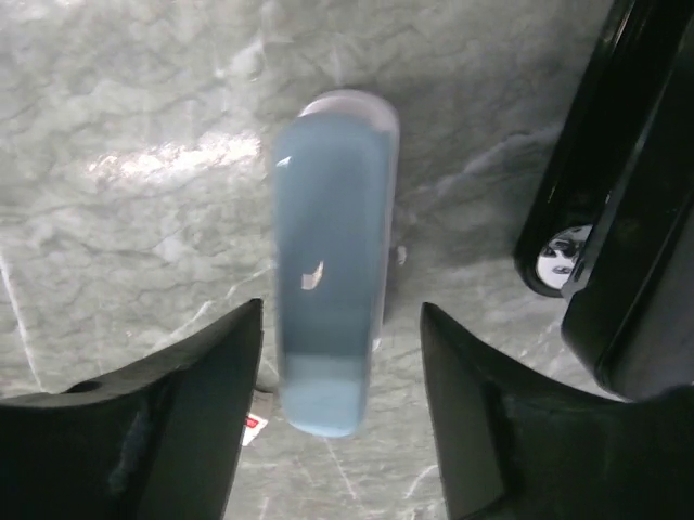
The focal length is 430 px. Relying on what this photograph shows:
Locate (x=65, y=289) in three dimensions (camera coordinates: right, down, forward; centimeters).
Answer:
(-12.3, 1.4, 17.9)

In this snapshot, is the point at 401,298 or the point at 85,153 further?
the point at 401,298

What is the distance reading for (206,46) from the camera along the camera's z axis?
12.1 cm

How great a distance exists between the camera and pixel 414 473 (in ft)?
0.865

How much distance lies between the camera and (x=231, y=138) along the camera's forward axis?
0.451 ft

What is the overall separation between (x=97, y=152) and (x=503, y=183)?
0.137 metres

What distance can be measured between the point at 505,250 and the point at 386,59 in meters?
0.082

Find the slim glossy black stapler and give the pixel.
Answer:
[618,195]

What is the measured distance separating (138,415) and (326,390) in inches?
2.97

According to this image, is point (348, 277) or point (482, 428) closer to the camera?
point (482, 428)

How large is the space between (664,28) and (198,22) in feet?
0.405

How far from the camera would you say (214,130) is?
0.136 metres

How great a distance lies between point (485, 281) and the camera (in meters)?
0.170

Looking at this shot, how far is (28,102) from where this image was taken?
13.2cm

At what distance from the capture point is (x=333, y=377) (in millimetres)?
131

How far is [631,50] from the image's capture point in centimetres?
11.3

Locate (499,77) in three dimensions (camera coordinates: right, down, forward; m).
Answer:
(0.042, -0.053, 0.124)

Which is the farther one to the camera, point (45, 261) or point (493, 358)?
point (45, 261)
